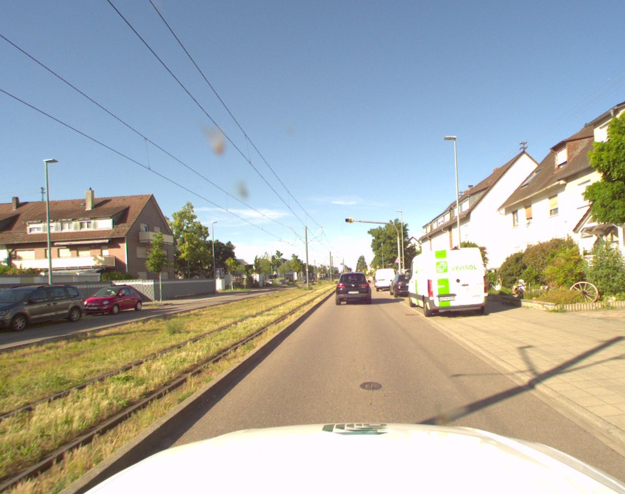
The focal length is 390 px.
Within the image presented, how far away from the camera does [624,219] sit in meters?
7.65

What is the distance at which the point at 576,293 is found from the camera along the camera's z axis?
39.7ft

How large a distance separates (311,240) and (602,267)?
34.5 m

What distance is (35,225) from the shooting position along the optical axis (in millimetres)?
45436

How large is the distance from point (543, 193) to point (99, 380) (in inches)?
995

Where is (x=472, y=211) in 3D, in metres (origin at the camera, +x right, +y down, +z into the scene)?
(15.98, -3.39, 38.03)

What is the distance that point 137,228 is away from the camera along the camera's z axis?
149 feet

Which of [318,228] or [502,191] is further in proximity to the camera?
[318,228]

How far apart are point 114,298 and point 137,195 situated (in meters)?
29.1

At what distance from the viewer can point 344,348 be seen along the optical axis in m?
8.06

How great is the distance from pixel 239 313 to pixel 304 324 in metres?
6.29

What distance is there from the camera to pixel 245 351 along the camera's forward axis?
8.13 metres

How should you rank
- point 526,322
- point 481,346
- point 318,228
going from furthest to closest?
point 318,228
point 526,322
point 481,346

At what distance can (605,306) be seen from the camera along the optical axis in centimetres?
1134

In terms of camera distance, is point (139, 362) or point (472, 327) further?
point (472, 327)

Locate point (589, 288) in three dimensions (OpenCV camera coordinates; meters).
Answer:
(9.07, 1.33, 11.97)

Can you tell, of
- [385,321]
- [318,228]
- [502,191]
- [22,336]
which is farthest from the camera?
[318,228]

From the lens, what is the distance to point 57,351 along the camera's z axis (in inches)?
389

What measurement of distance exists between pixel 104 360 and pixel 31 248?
44526 millimetres

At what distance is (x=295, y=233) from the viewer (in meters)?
45.6

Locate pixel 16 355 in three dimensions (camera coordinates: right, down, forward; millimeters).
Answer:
(-6881, 2548, 9824)

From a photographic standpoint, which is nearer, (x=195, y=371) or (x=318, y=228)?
(x=195, y=371)

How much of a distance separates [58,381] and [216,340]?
3.93 meters
